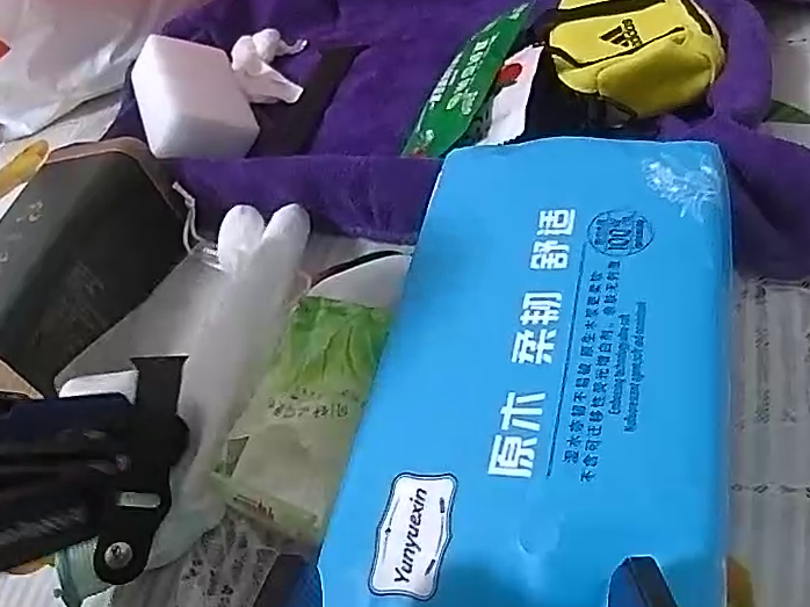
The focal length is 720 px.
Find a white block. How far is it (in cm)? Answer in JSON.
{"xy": [195, 113], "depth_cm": 30.7}
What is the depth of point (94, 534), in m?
0.17
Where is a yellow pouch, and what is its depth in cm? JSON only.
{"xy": [653, 70], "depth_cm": 25.2}
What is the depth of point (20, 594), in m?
0.24
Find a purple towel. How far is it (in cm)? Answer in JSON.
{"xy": [414, 7], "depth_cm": 39.7}
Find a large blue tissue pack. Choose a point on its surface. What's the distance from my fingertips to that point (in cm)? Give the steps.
Where the fingertips would meet: pixel (471, 588), depth: about 12.9 cm
Large blue tissue pack: pixel (543, 432), depth: about 15.1 cm
Ahead = object depth - fingertip depth = 15.1 - 12.9 = 2.2 cm
Right of the fingertips: about 1.6 cm
Down from the fingertips: about -2.8 cm
Distance = sqrt(ahead^2 + right^2 + down^2) = sqrt(2.2^2 + 1.6^2 + (-2.8)^2) = 3.9 cm
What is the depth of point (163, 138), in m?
0.30
